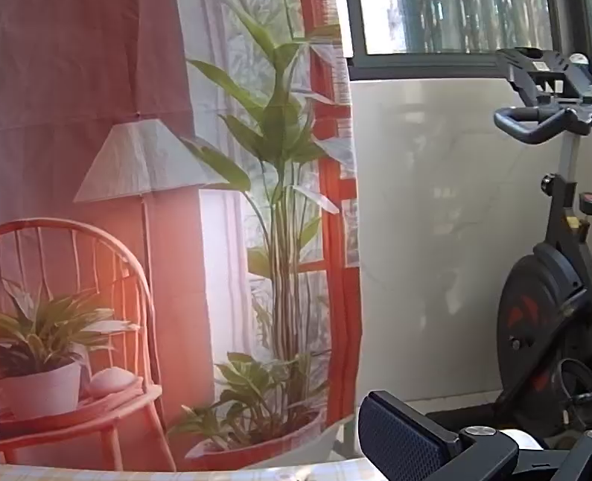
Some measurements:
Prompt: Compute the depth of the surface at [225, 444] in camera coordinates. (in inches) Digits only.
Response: 43

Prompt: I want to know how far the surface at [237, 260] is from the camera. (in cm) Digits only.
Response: 104

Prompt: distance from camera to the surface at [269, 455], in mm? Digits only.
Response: 1153

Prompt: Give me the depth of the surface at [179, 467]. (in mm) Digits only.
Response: 1031

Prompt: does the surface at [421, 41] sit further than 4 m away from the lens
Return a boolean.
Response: False

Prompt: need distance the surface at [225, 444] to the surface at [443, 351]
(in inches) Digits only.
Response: 33

